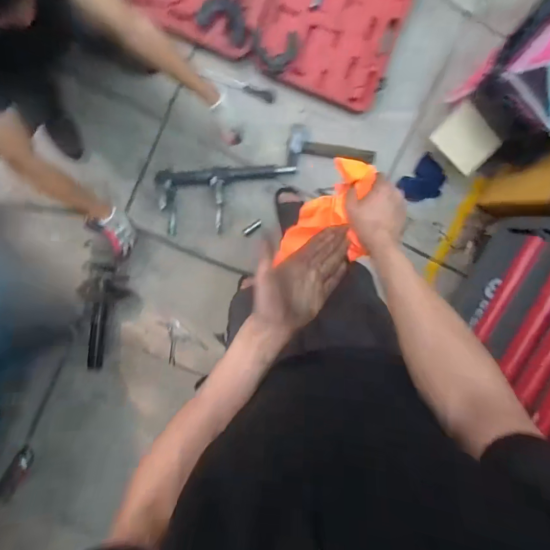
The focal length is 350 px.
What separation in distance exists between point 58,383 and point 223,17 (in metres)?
1.486

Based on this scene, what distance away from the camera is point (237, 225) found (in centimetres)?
132.4

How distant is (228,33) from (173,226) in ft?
2.222

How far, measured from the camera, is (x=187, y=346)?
140.4 cm

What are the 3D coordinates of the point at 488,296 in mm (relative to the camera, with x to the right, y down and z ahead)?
(707, 70, 1165)

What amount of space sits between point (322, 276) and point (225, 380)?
176 mm

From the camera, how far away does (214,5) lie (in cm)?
112.6

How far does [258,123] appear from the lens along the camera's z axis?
134.6 centimetres

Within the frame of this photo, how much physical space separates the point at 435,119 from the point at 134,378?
151.6 cm

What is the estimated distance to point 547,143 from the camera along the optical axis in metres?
1.136

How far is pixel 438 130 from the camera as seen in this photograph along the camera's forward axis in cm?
124.6

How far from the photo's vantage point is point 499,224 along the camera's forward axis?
1.251m

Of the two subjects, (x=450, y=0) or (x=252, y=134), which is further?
(x=450, y=0)

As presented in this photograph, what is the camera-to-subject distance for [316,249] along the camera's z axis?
1.489ft

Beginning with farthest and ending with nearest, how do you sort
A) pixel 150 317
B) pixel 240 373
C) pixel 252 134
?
pixel 150 317
pixel 252 134
pixel 240 373

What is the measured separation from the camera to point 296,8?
1185 millimetres

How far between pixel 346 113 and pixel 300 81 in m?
0.212

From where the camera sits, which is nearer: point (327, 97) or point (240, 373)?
point (240, 373)

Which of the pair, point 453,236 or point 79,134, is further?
point 453,236

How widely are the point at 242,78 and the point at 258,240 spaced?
0.585m

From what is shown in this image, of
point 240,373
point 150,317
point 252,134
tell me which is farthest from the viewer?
point 150,317

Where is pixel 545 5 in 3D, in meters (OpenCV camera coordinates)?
(0.888, -0.883, 1.154)

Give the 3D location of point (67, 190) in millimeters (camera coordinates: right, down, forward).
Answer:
(-597, -243, 1015)
